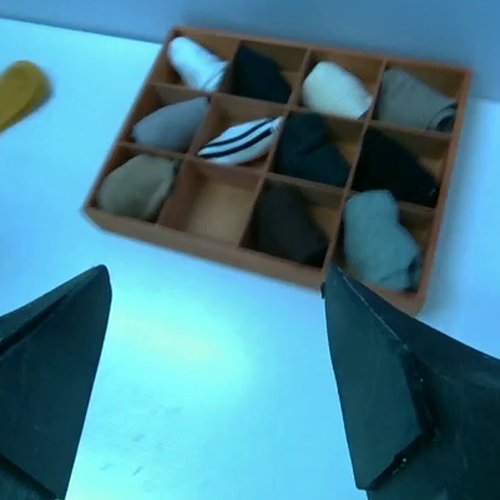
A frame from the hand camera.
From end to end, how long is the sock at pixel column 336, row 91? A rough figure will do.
about 8 cm
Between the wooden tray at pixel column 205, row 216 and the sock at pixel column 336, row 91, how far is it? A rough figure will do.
about 19 cm
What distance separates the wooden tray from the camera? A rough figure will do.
about 54 cm
